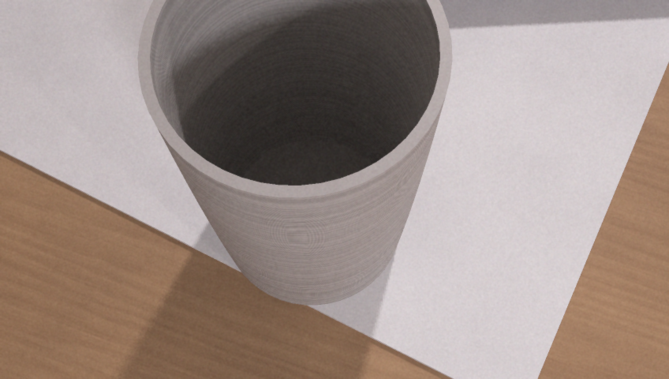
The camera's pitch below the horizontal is 71 degrees.
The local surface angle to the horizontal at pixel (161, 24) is 90 degrees.
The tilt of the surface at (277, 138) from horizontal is 88 degrees.
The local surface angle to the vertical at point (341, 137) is 2 degrees.
